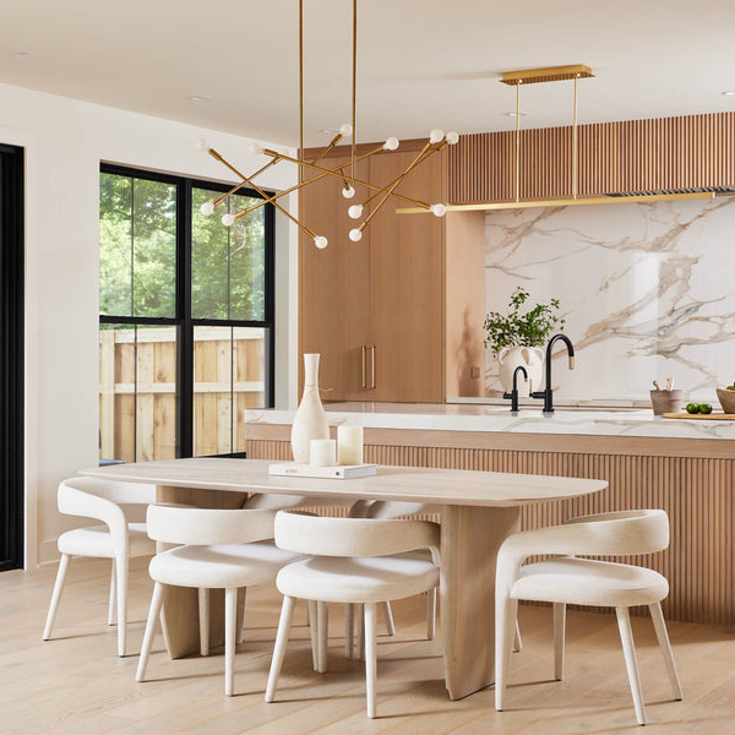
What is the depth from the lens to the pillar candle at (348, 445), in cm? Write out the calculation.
Opposite edges: (350, 425), (350, 465)
True size parallel to the image plane: about 14.0 cm
Size in pixels = 465 - 425 = 40 px
Focal length: about 1190 px
Distance from the camera = focal length * true size / size in pixels = 1190 * 14.0 / 40 = 416.5 cm
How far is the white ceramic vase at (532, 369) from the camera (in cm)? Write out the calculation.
Opposite edges: (521, 346), (521, 397)
True size parallel to the image plane: about 31.2 cm
Size in pixels = 397 - 346 = 51 px
Distance from the camera = focal length * true size / size in pixels = 1190 * 31.2 / 51 = 728.0 cm
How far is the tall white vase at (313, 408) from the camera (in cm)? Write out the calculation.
Opposite edges: (309, 353), (308, 464)
True size parallel to the image plane: about 39.4 cm
Size in pixels = sqrt((309 - 308)^2 + (464 - 353)^2) = 111 px
Distance from the camera = focal length * true size / size in pixels = 1190 * 39.4 / 111 = 422.4 cm
